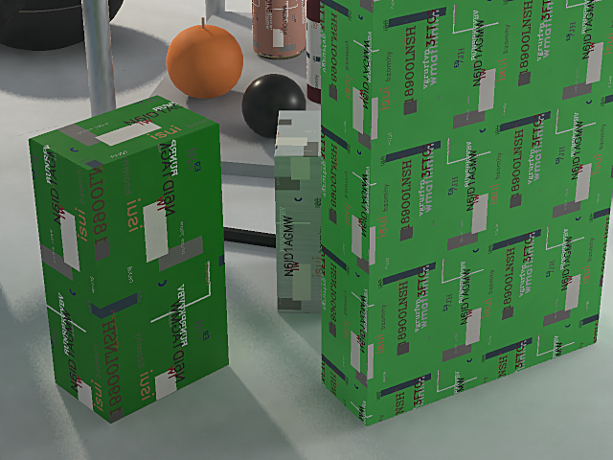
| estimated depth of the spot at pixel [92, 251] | 84.5 cm |
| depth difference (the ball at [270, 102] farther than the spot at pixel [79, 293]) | 34.1 cm |
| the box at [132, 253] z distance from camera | 86.4 cm |
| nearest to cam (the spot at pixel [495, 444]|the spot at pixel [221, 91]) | the spot at pixel [495, 444] |
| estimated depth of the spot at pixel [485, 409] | 91.4 cm |
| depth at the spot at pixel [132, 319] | 88.3 cm |
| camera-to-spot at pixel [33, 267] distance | 107.9 cm |
